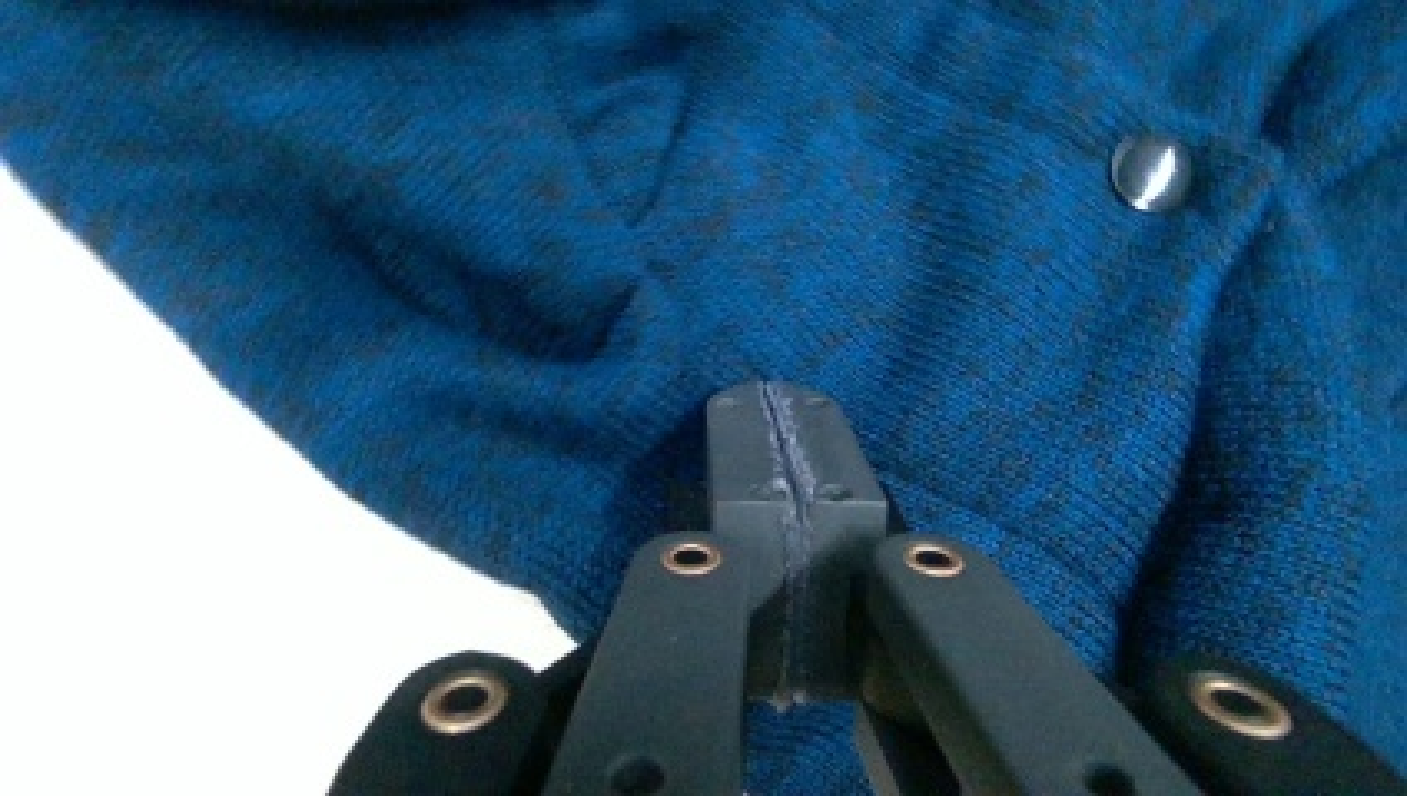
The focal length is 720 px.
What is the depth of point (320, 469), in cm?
10.0
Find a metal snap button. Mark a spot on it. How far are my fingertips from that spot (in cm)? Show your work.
Where the fingertips would meet: at (768, 439), depth ≈ 11.2 cm
Metal snap button: at (1149, 167), depth ≈ 13.6 cm
Forward = object depth - fingertip depth = 13.6 - 11.2 = 2.4 cm
Right of the fingertips ≈ 7.5 cm
Down from the fingertips ≈ -5.0 cm
Total distance = √(forward² + right² + down²) = √(2.4² + 7.5² + (-5.0)²) = 9.3 cm
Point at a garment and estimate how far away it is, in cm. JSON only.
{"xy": [927, 250], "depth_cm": 13.2}
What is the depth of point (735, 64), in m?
0.137
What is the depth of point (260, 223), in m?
0.107
